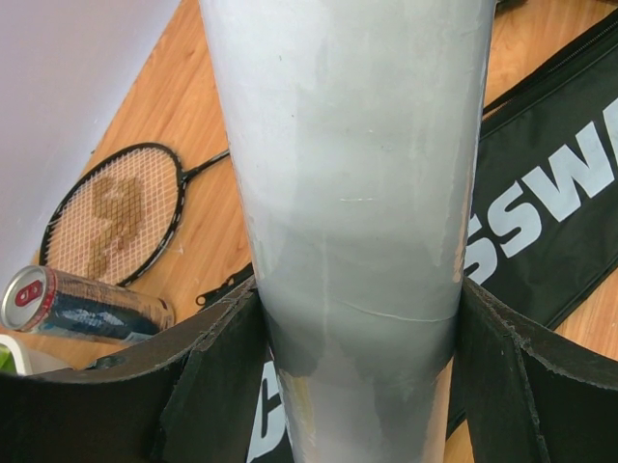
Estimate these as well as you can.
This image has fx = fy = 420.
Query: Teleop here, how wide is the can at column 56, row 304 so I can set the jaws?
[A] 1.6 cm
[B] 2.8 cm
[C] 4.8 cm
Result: C
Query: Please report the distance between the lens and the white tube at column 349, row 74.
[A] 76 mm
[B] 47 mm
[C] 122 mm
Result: A
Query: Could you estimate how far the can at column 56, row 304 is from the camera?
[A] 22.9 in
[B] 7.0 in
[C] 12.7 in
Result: C
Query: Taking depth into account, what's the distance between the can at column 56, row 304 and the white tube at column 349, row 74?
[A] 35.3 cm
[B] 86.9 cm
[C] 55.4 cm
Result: A
